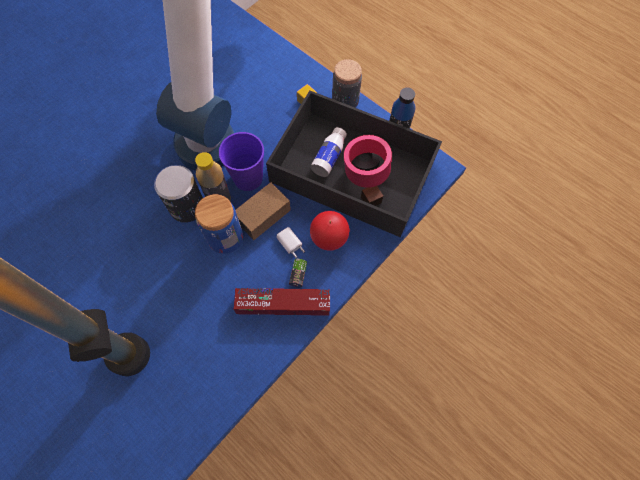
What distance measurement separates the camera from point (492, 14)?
97.12 inches

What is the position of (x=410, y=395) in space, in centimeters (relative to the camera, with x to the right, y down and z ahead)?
(32.2, 55.4, 176.2)

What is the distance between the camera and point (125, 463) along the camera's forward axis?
0.840 metres

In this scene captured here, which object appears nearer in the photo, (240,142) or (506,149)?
(240,142)

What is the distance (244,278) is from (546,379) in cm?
133.7

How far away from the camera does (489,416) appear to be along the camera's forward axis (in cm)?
173.7

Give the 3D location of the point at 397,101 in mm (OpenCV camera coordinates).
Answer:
(156, -278, 994)

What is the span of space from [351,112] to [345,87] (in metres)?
0.054

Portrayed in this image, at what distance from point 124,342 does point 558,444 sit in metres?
1.540

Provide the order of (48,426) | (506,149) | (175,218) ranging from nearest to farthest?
(48,426) < (175,218) < (506,149)

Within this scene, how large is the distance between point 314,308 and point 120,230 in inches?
17.03

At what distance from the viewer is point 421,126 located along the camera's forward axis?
2.205 metres

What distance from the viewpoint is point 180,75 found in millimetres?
869

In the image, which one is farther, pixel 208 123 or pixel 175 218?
pixel 175 218

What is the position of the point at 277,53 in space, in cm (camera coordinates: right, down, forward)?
(-10.2, -44.8, 118.8)

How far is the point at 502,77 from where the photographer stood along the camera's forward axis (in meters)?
2.315

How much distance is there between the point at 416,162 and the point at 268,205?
1.110ft

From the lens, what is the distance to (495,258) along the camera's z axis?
77.39 inches

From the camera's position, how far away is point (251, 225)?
964 millimetres

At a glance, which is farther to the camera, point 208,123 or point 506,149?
point 506,149

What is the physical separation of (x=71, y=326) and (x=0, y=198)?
55.5 cm

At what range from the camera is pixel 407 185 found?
3.439 feet

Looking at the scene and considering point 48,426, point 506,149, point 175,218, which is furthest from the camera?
point 506,149
